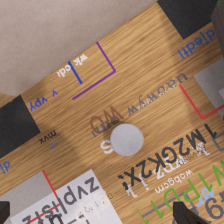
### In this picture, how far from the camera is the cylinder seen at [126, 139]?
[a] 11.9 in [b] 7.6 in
b

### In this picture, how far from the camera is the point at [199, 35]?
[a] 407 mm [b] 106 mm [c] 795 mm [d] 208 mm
d

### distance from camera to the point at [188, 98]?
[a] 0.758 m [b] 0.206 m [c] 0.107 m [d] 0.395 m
b

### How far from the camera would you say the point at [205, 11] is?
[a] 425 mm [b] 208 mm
b

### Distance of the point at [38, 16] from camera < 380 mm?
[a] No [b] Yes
a

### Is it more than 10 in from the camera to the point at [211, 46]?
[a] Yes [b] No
b

